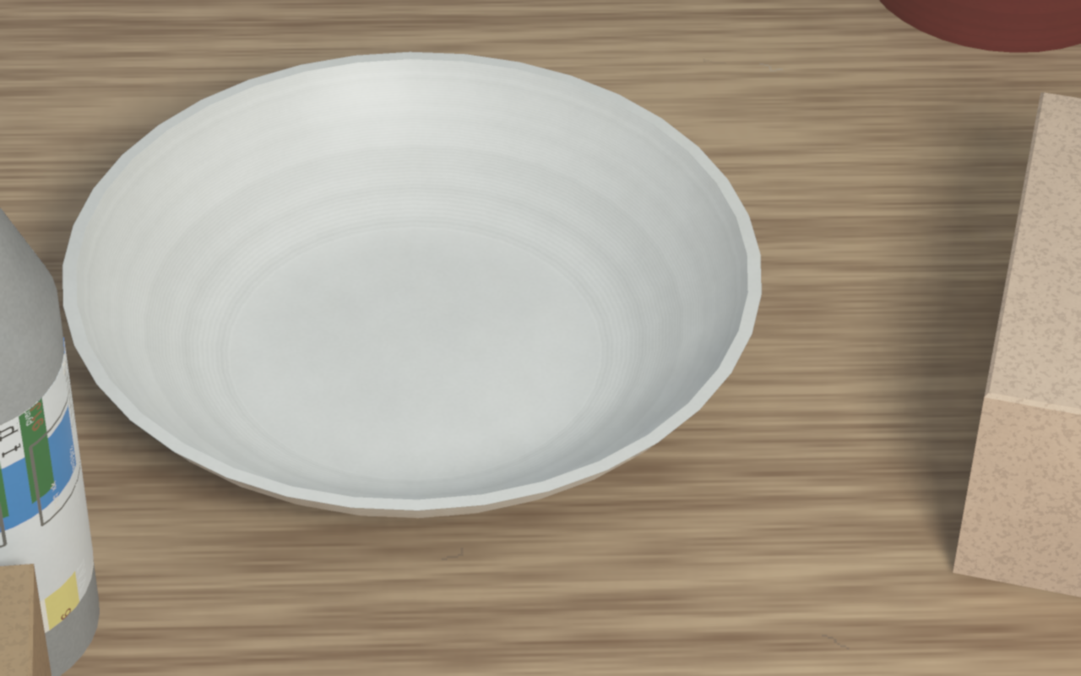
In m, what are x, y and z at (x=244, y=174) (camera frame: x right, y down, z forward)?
(-0.072, -0.040, 0.653)

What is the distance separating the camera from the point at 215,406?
60.7cm

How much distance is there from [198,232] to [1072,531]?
218 millimetres

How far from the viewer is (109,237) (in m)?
0.621

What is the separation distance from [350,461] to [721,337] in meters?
0.087

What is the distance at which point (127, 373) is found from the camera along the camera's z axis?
0.593 m

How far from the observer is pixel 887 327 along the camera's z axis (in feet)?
2.106

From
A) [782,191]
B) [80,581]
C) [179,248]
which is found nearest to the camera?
[80,581]

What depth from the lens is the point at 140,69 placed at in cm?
71.2

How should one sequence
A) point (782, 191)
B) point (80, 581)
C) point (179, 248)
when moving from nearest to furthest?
1. point (80, 581)
2. point (179, 248)
3. point (782, 191)

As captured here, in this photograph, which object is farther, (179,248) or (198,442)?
(179,248)

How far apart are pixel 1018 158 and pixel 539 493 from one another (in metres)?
0.199

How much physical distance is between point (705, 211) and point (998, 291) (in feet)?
0.254

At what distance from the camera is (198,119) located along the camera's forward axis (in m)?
0.648

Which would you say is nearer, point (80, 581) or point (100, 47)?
point (80, 581)

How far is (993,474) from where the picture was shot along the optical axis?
0.560 metres

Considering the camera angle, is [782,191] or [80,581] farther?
[782,191]

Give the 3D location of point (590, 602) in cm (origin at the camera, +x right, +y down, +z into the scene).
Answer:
(1.1, 5.6, 57.5)

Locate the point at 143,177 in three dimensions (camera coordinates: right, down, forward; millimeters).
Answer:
(-94, -38, 636)

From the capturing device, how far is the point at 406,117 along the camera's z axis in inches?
26.23

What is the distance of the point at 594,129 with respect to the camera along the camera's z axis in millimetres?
657

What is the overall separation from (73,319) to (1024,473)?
0.684 ft

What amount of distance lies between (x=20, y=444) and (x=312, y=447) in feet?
0.339
